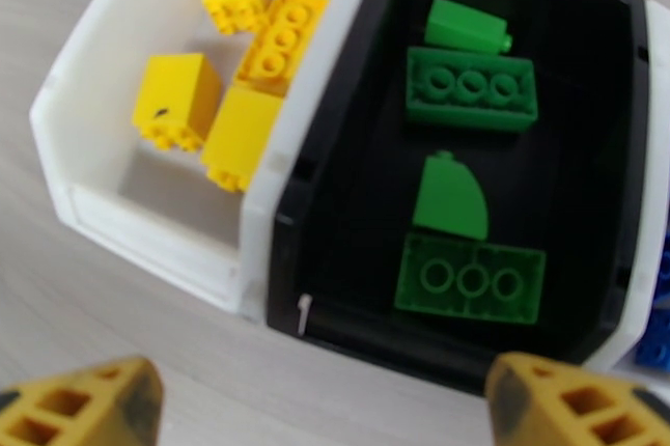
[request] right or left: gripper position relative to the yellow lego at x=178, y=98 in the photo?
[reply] right
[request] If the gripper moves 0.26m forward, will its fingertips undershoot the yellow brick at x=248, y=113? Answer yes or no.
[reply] No.
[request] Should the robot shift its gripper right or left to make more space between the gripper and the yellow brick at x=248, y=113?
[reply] right
